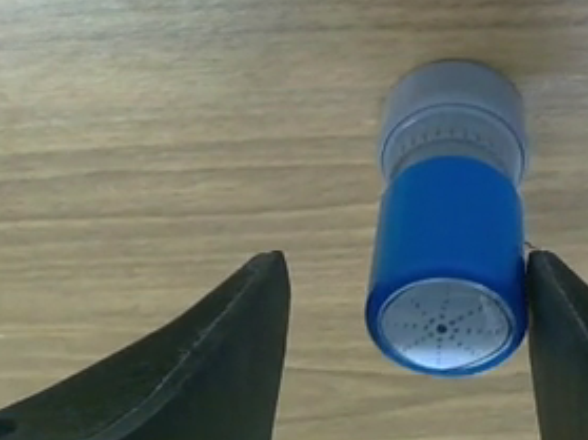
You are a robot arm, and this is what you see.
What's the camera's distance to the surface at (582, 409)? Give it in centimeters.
I'd say 8.7cm.
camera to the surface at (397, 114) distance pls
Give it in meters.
Approximately 0.172m.
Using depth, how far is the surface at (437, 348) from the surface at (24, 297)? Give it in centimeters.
14.3cm
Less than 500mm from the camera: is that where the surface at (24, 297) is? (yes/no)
yes
